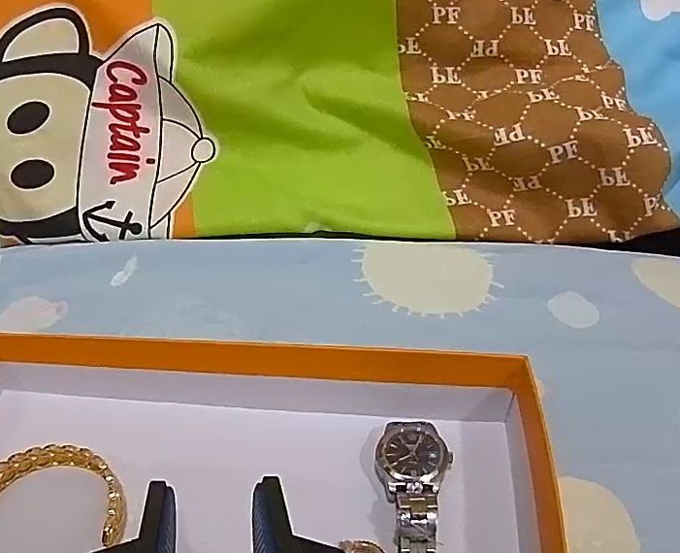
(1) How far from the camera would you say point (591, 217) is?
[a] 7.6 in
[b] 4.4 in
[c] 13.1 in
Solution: c
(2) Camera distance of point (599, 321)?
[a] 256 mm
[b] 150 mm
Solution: a
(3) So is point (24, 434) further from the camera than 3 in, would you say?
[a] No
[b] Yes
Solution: b
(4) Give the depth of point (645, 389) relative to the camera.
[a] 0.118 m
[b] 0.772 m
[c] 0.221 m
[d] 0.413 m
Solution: c
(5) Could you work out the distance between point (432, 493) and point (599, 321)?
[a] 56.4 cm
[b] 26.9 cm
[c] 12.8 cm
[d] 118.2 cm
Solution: c
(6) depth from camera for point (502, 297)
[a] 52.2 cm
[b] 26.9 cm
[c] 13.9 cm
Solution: b
